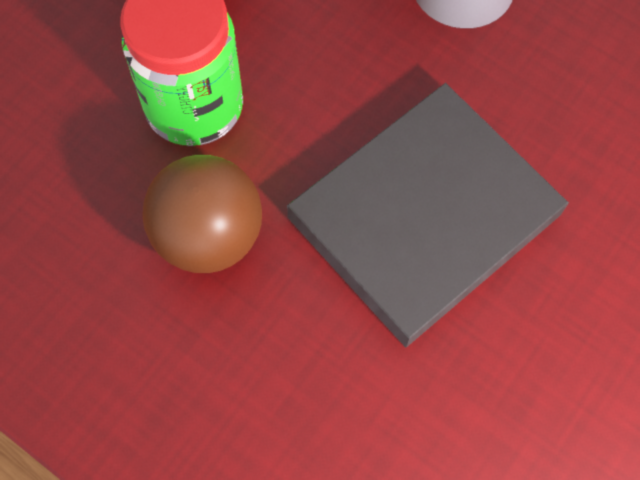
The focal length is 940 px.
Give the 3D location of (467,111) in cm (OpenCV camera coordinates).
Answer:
(8.9, -7.8, 56.6)

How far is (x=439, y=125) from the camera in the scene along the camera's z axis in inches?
22.14

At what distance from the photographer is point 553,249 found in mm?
557

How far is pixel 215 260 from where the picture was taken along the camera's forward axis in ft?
1.667

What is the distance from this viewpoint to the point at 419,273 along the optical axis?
529 mm

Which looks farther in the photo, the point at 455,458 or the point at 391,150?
the point at 391,150

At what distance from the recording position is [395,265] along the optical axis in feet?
1.739

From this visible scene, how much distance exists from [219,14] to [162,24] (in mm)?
31

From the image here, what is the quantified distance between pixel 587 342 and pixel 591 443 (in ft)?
0.189

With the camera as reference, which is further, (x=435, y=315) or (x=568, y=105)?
(x=568, y=105)

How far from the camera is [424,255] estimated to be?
53.2 cm

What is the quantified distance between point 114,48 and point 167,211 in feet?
0.526

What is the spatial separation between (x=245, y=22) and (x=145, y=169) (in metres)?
0.121

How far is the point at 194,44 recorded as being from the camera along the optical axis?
49.2 centimetres

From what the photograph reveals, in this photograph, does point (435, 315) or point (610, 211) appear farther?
point (610, 211)

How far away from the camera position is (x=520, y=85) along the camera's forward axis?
1.959ft

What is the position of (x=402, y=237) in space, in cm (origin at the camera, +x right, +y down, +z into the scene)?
(4.7, -0.1, 53.6)
